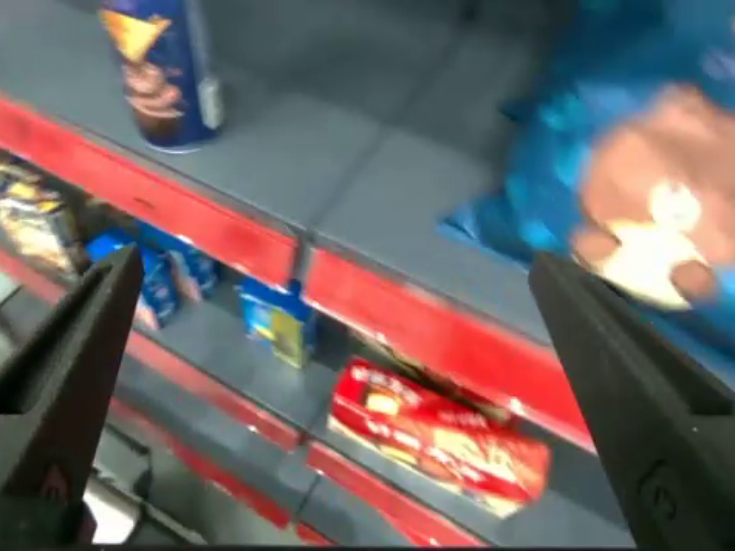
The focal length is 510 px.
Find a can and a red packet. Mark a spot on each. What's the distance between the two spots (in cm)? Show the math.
Can: at (164, 70), depth: about 31.5 cm
Red packet: at (438, 435), depth: about 55.6 cm
Difference across the image: about 38.5 cm
Depth difference = 55.6 - 31.5 = 24.1 cm
Straight-line distance = sqrt(difference across the image^2 + depth difference^2) = sqrt(38.5^2 + 24.1^2) = 45.4 cm
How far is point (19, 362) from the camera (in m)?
0.084
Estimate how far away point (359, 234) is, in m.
0.325
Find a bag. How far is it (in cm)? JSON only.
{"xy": [680, 171], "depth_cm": 22.9}
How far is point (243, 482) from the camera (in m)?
1.047
